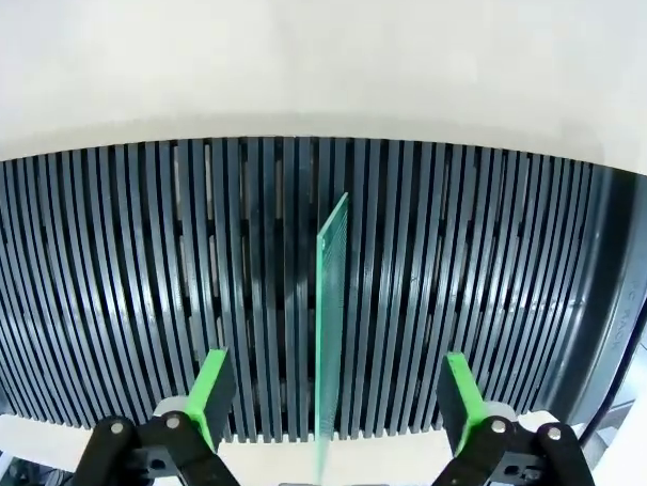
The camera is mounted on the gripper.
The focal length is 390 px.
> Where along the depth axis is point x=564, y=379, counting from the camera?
0.218 m
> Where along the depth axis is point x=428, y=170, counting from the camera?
0.174 m
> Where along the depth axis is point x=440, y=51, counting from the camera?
0.178 m
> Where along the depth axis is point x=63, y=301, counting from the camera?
0.177 m
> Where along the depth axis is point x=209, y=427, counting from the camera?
0.100 m
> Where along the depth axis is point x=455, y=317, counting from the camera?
0.203 m
